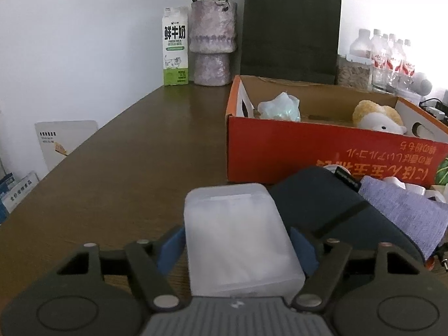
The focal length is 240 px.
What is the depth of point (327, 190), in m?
0.183
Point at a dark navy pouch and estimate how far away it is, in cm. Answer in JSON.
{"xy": [335, 209], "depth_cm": 16.7}
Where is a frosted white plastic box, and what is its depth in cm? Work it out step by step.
Location: (240, 242)
Edges: (186, 249), (305, 239)
Apparent span = sqrt((305 - 186)^2 + (249 - 239)^2) = 119 px
True span ≈ 6.2 cm
Distance = focal length * true span / apparent span = 240 * 6.2 / 119 = 12.5 cm
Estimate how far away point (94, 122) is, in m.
0.851
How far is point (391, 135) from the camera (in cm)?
21.0
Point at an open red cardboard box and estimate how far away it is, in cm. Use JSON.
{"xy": [321, 155], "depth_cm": 22.9}
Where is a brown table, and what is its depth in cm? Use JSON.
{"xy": [116, 173], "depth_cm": 26.8}
